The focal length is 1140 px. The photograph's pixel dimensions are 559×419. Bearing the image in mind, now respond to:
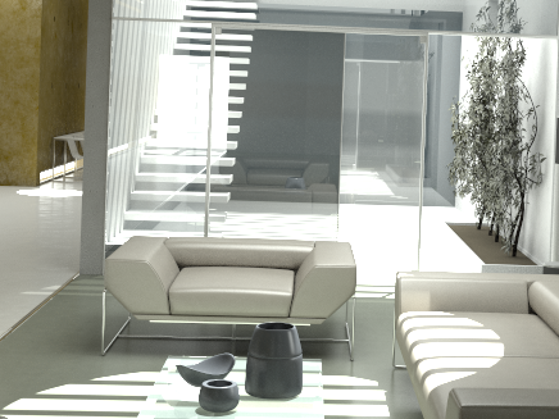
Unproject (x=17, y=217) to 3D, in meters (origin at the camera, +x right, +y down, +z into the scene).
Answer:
(-2.94, 0.07, 13.24)

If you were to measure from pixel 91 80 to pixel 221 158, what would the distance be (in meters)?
1.23

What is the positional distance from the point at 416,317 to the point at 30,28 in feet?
38.5

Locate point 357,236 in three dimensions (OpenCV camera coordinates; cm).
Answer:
(65, 22, 949)

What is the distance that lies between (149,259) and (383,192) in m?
3.08

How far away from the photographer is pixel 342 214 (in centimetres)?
947

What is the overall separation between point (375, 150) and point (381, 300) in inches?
53.1

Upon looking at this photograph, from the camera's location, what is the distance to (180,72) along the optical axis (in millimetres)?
9413

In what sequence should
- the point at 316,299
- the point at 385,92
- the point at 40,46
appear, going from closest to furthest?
the point at 316,299
the point at 385,92
the point at 40,46

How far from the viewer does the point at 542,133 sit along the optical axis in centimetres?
986

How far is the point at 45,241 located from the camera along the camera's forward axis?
11407 millimetres

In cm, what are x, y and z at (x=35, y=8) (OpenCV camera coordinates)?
(-348, -289, 1648)

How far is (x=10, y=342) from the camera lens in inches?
282

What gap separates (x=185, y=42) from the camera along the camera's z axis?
9.38 meters

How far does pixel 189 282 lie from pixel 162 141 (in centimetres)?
275

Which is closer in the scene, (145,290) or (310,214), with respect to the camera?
(145,290)

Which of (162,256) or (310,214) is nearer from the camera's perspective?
(162,256)

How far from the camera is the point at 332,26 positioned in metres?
9.28

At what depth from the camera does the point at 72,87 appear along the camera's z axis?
18.9 metres

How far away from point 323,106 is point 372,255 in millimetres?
1303

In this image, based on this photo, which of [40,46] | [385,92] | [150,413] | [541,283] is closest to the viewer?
[150,413]

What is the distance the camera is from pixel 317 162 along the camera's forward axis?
30.9 ft

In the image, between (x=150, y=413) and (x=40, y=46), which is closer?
(x=150, y=413)
